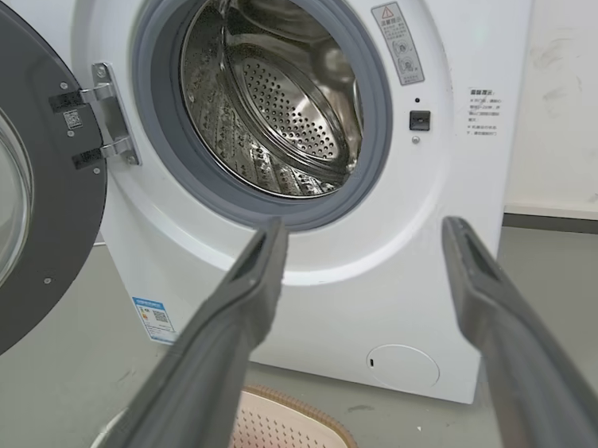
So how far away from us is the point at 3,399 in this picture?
roughly 81 cm
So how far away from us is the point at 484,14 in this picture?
roughly 32 cm
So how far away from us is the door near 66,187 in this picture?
roughly 53 cm
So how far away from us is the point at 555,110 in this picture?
roughly 83 cm
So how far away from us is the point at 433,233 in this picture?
roughly 45 cm
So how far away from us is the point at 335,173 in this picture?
roughly 89 cm
